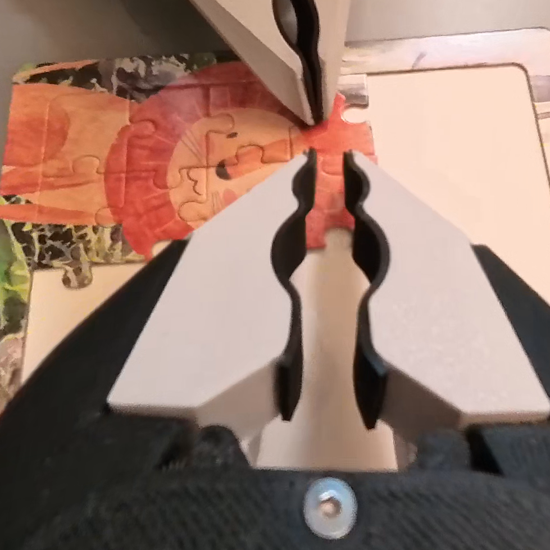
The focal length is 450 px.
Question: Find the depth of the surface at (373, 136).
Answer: 16.1 centimeters, roughly.

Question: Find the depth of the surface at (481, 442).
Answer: 6.3 centimeters, roughly.

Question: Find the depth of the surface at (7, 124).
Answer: 18.5 centimeters, roughly.

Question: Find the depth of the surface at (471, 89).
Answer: 15.6 centimeters, roughly.

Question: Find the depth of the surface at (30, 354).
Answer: 17.3 centimeters, roughly.

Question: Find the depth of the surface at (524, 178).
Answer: 15.0 centimeters, roughly.

